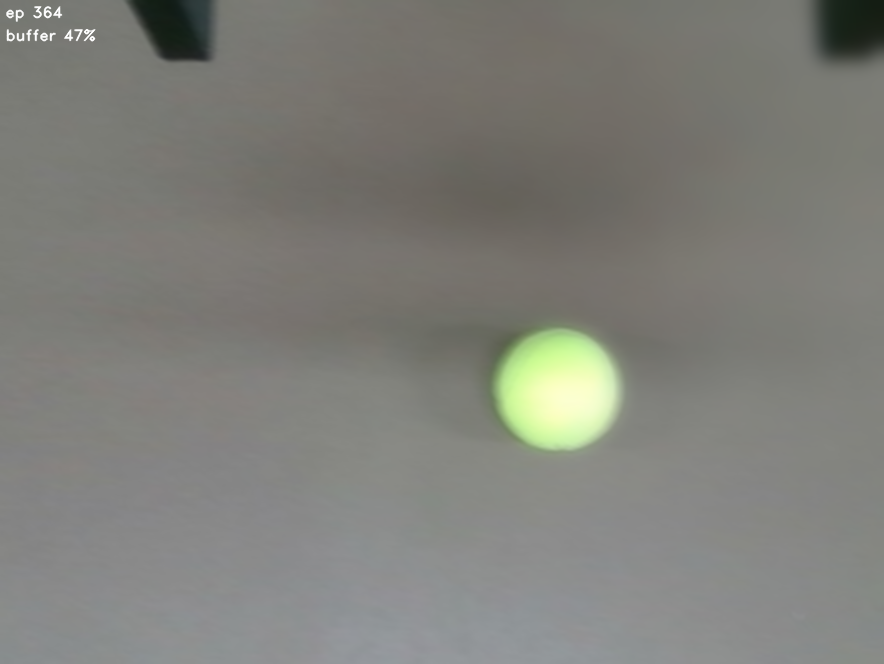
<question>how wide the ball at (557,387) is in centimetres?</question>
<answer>6.7 cm</answer>
